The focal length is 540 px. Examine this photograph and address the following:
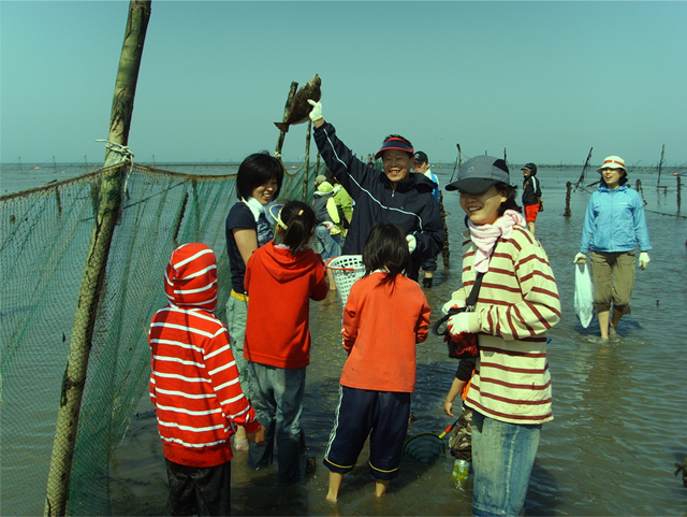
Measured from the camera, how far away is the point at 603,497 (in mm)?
3480

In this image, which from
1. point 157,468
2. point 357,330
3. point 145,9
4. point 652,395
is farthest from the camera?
point 652,395

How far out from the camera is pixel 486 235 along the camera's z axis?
7.89 feet

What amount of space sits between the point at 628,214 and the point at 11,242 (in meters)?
6.24

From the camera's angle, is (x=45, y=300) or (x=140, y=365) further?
(x=140, y=365)

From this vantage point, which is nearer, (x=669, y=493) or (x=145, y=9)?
(x=145, y=9)

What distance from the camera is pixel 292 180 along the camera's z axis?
9.10 meters

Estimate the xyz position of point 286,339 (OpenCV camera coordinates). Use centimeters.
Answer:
(-35, 50, 330)

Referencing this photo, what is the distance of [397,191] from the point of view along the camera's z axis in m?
3.88

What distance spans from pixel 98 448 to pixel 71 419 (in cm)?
50

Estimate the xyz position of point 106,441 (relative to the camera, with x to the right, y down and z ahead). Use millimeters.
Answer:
(-1411, 1088, 3191)

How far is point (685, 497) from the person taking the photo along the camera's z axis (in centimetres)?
349

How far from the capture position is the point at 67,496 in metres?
2.69

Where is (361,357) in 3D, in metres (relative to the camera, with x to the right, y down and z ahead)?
(0.10, 0.57, 3.07)

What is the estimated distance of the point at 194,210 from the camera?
14.8 feet

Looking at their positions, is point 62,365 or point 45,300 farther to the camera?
point 62,365

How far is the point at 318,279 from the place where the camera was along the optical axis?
3439mm

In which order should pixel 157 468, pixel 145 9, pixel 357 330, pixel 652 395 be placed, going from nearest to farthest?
pixel 145 9 < pixel 357 330 < pixel 157 468 < pixel 652 395

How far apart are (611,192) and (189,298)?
5688 mm

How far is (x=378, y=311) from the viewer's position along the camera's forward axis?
3061 mm

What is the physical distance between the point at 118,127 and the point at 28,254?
2.55ft

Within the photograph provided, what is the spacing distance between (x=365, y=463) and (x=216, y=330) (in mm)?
1897

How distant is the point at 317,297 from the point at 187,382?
1.16 m
